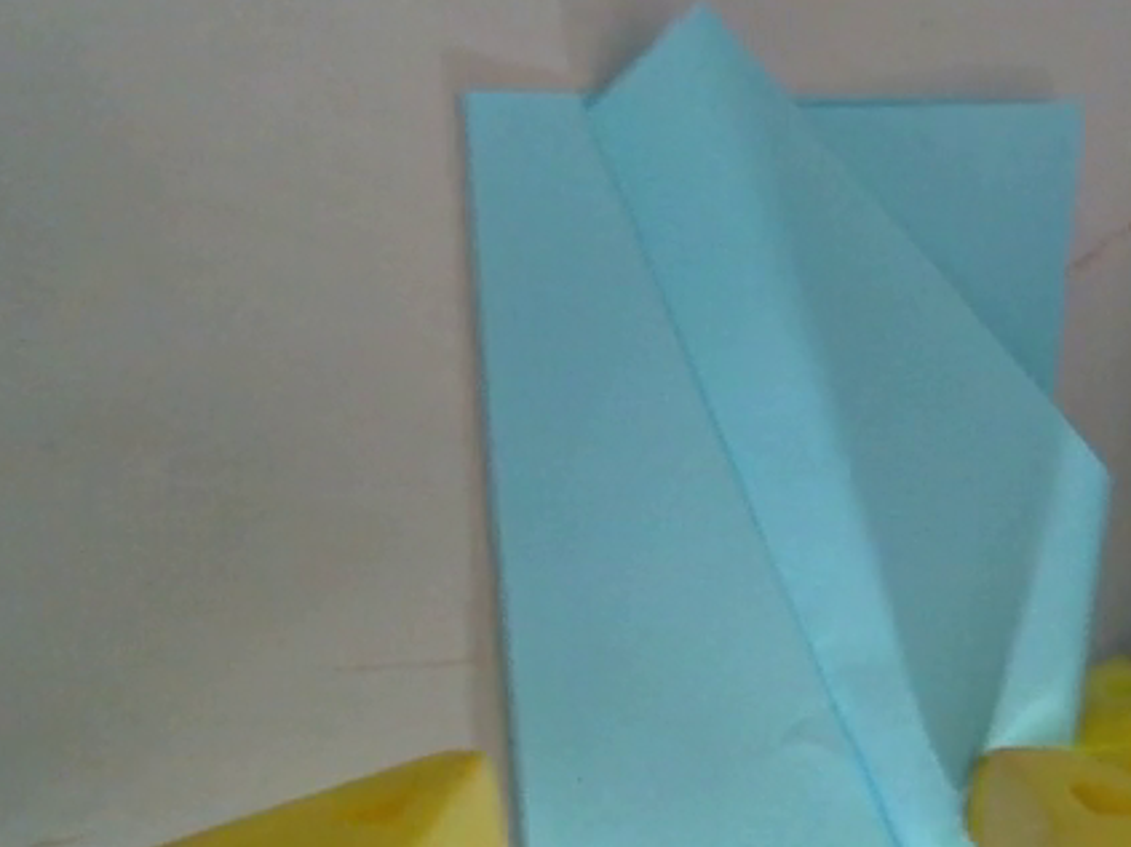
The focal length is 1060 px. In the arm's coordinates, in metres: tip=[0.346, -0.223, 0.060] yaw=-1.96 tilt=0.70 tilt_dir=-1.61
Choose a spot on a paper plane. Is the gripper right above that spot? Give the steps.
Paper plane: pixel (749, 578)
Going straight down, the gripper lands at: (524, 648)
Error right in the picture ≈ 0.033 m
Error up in the picture ≈ 0.001 m
Picture right, in the arm's axes = (cos(yaw), sin(yaw)) = (cos(-1.96), sin(-1.96)) = (-0.379, -0.925)
Picture up, in the arm's axes = (-sin(yaw), cos(yaw)) = (0.925, -0.379)
Move = error right × picture right + error up × picture up = 0.033 × (-0.379, -0.925) + 0.001 × (0.925, -0.379) = (-0.012, -0.031) m
New position = tip + move = (0.346, -0.223) + (-0.012, -0.031) = (0.334, -0.254) m
Distance to move = √((-0.012)² + (-0.031)²) = 0.033 m
Lined up (within 0.02 m)? 0.033 ≥ 0.02, so no
